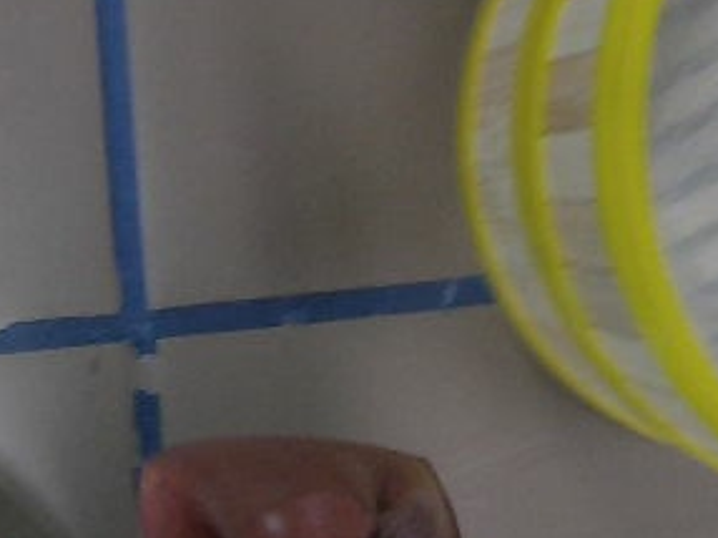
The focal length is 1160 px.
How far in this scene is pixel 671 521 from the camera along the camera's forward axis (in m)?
0.43

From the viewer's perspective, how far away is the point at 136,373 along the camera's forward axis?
0.38 meters

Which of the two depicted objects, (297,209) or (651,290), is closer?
(651,290)

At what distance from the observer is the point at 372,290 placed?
15.63 inches

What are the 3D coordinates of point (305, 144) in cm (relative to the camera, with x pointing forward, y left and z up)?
(38.8, 1.8, 4.2)

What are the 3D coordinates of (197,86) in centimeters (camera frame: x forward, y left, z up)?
(37.9, 5.3, 6.0)

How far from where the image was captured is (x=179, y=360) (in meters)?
0.39

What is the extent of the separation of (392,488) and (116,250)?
0.743ft

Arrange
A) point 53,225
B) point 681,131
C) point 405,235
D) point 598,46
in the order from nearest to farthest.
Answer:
point 598,46
point 681,131
point 53,225
point 405,235

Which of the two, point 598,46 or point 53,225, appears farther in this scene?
point 53,225

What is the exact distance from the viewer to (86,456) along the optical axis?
1.254ft

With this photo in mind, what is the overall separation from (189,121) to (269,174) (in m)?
0.03

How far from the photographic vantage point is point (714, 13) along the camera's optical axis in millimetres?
319

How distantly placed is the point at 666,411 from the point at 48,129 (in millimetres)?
205

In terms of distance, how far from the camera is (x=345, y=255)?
39.5 cm

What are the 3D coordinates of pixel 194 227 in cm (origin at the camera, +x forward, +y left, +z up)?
(38.3, 5.4, 1.4)

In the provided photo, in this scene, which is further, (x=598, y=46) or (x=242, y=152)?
(x=242, y=152)

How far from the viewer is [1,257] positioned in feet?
1.22

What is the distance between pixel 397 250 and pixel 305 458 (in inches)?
9.08

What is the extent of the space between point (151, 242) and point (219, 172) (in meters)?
0.03

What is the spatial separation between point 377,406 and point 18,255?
0.430ft

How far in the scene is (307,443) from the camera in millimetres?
180

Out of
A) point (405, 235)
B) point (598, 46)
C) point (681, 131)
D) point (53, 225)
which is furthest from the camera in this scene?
point (405, 235)
